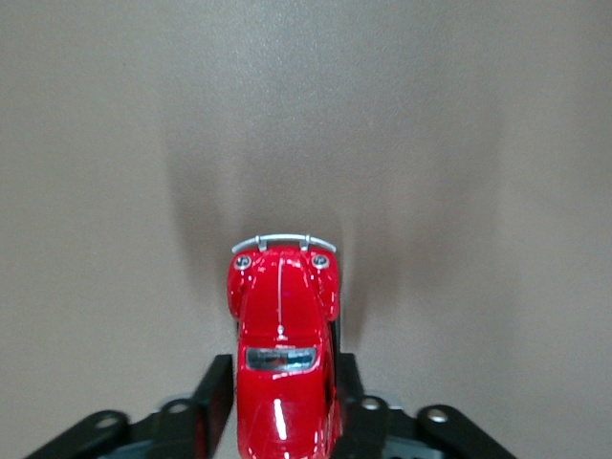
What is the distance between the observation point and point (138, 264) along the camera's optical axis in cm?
16.2

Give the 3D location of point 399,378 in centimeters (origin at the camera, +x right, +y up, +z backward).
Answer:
(4.1, -6.5, -16.6)

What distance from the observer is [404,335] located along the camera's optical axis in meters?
0.162

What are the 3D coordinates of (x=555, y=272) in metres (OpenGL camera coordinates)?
(0.104, -0.016, -0.155)

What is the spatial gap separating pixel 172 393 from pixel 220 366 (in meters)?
0.044

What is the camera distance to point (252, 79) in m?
0.147

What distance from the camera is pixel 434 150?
14.9 centimetres

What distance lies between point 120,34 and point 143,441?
148 millimetres

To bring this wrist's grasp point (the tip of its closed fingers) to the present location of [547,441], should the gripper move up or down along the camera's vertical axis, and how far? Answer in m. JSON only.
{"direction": "down", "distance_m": 0.032}

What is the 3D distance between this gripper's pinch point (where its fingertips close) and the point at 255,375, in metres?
0.036

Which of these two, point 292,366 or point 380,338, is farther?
point 380,338

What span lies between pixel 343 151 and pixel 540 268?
0.316 feet

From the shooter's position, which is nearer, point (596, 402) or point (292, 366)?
point (292, 366)

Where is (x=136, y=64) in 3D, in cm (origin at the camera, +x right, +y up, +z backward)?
(-6.9, 6.8, -14.8)

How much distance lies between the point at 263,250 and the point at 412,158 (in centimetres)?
7.1

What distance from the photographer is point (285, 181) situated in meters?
0.153

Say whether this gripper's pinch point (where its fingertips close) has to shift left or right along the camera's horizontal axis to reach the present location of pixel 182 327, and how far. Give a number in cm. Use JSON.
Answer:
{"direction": "left", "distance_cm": 4.7}

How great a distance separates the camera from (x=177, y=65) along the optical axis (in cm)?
14.7

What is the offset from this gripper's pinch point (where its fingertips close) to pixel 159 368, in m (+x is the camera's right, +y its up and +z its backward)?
(-0.059, 0.000, -0.006)

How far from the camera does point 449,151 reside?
0.487 ft

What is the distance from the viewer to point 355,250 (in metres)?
0.157

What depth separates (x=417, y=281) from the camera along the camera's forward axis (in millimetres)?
158

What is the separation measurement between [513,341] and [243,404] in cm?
11.7

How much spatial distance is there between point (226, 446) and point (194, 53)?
17.7 centimetres
